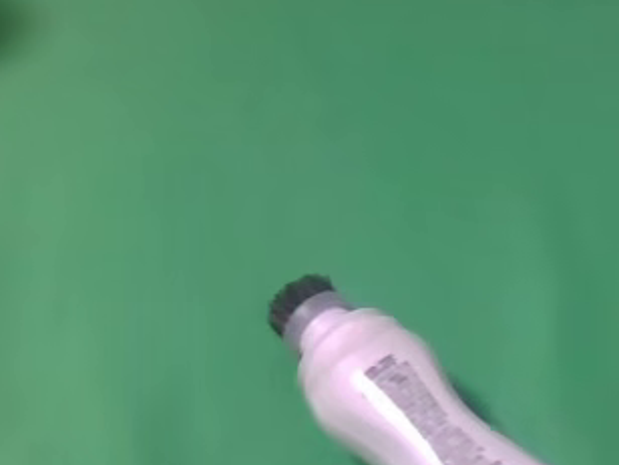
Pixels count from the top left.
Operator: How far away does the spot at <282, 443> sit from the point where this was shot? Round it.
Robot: 41 centimeters
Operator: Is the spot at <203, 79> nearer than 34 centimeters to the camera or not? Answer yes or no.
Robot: no
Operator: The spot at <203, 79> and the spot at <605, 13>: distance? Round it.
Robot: 18 centimeters
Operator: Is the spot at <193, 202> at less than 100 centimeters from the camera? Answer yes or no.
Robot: yes
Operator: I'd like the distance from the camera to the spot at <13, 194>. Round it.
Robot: 51 centimeters
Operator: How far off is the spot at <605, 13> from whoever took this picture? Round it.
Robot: 54 centimeters
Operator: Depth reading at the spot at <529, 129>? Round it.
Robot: 50 centimeters
